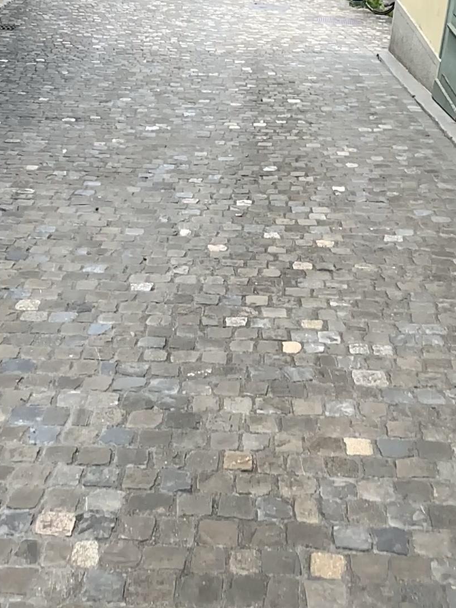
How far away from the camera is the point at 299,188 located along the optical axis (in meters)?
4.93

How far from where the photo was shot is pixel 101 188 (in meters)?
4.82

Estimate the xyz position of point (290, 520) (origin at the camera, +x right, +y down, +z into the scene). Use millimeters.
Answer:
(155, 536, 2268)

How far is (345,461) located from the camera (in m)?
2.51

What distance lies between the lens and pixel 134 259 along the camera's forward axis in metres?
3.88

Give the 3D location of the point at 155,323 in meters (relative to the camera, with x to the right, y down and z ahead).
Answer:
(-0.27, 0.07, 3.31)

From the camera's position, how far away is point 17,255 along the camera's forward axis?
12.8 ft

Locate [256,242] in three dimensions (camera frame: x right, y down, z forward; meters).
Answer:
(0.13, -0.28, 4.11)

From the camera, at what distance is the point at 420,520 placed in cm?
228

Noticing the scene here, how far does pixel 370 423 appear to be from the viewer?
2700mm

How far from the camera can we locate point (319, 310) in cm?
346

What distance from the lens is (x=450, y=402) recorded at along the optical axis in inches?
111
